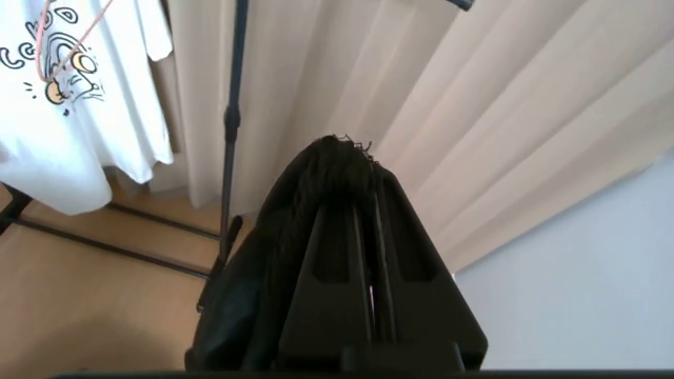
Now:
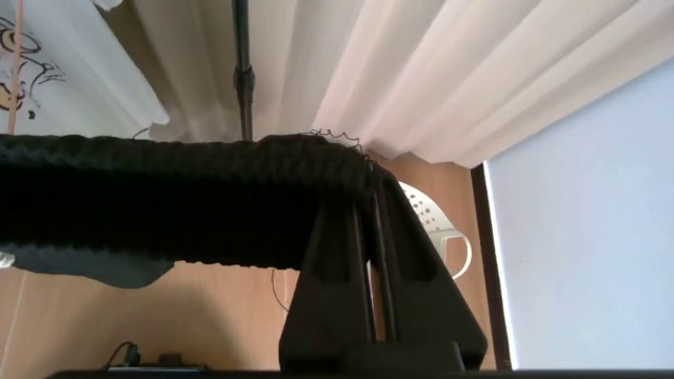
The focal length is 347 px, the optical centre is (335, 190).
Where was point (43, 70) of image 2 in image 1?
[91, 88]
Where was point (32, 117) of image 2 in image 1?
[65, 114]
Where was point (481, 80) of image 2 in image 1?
[440, 185]
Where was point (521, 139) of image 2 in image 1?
[482, 255]
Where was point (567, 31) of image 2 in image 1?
[504, 153]
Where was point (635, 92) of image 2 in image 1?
[571, 221]
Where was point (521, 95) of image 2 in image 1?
[477, 208]
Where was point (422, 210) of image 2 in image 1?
hidden
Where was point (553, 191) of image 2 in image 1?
[506, 308]
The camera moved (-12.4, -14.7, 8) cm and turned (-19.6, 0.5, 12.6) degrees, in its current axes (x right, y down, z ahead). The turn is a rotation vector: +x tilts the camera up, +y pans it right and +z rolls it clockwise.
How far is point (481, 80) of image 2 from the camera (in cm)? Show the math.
In image 1: (440, 185)
Lens distortion: small
Corrected for the turn = (440, 185) rotated by (19.6, -0.5, -12.6) degrees = (427, 37)
Parallax in x = 427 - 481 = -54 px
Pixels from centre = 427 - 335 = 92 px
Depth = (focal length * move right - pixels from centre * move ahead) / parallax = (347 * (-12.4) - 92 * 8) / (-54) = (-4302.8 - 736) / (-54) = -5038.8 / (-54) = 93.3 cm
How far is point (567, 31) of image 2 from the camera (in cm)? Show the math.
In image 1: (504, 153)
Lens distortion: small
Corrected for the turn = (504, 153) rotated by (19.6, -0.5, -12.6) degrees = (493, -18)
Parallax in x = 493 - 567 = -74 px
Pixels from centre = 493 - 335 = 158 px
Depth = (focal length * move right - pixels from centre * move ahead) / parallax = (347 * (-12.4) - 158 * 8) / (-74) = (-4302.8 - 1264) / (-74) = -5566.8 / (-74) = 75.2 cm
